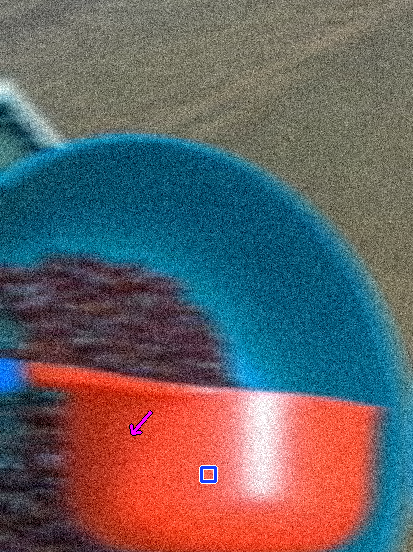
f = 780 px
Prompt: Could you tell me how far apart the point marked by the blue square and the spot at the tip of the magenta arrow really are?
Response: 1.5 centimeters

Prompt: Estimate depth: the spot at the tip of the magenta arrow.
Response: 13.0 centimeters

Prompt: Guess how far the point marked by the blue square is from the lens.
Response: 12.8 centimeters

